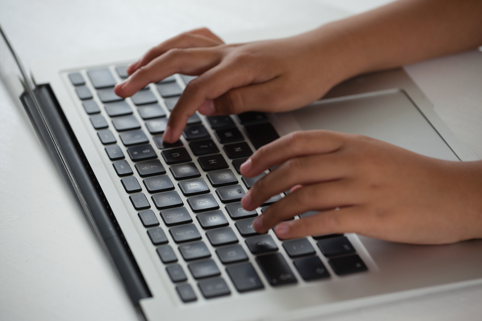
[request] distance from camera to the spacebar?
[reply] About 0.463 meters from the camera.
[request] Which of the black key near (276,269) and the laptop trackpad is at the greater distance from the camera?
[reply] The laptop trackpad is farther.
[request] Could you tell me how long the laptop trackpad is in the real world?
[reply] I'd say 0.115 meters.
